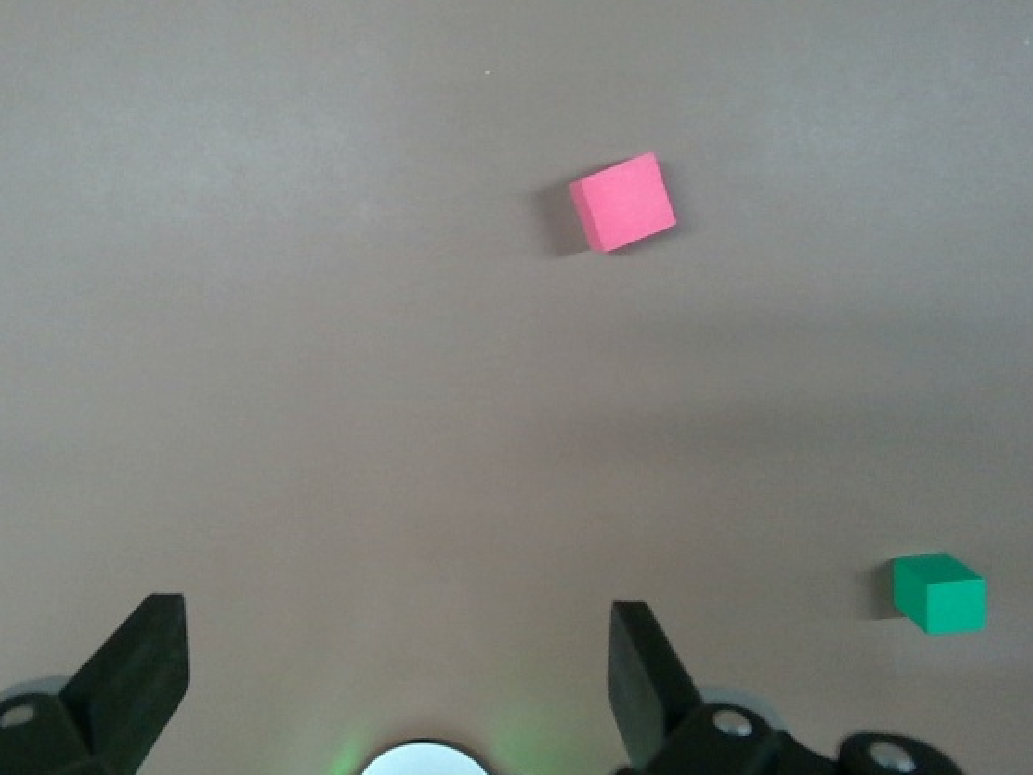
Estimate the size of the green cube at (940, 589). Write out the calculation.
Physical size ≈ 7.0 cm
Edge pixels: (940, 554), (940, 632)
Size in the image = 632 - 554 = 78 px
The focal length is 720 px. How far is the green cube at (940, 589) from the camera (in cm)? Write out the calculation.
Distance = focal length * physical size / size in the image = 720 * 7.0 / 78 = 64.6 cm
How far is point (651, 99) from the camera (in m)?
0.594
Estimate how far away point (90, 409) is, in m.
0.662
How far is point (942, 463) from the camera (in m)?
0.647
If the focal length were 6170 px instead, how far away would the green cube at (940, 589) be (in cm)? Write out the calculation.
Distance = focal length * physical size / size in the image = 6170 * 7.0 / 78 = 553.7 cm
